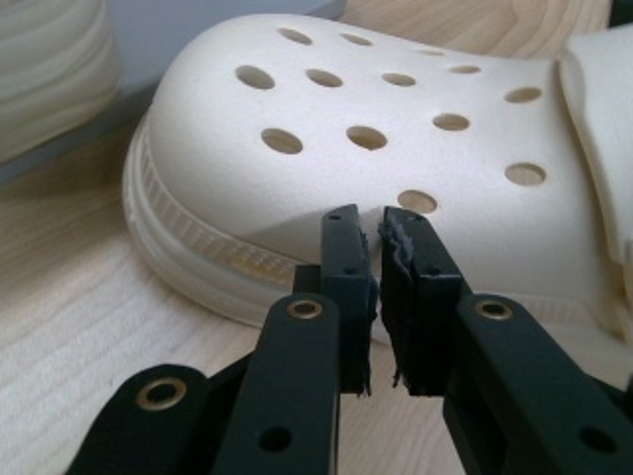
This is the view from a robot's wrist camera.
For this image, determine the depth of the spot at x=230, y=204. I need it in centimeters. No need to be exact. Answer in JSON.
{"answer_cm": 10}
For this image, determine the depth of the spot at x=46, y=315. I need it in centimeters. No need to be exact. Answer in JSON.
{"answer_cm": 13}
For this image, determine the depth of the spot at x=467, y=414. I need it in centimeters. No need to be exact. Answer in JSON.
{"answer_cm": 7}
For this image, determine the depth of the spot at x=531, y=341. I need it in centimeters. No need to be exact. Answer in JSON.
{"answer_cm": 6}
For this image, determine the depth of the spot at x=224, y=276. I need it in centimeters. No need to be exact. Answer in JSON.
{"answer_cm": 12}
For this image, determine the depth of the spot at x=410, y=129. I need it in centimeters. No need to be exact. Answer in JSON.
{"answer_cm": 11}
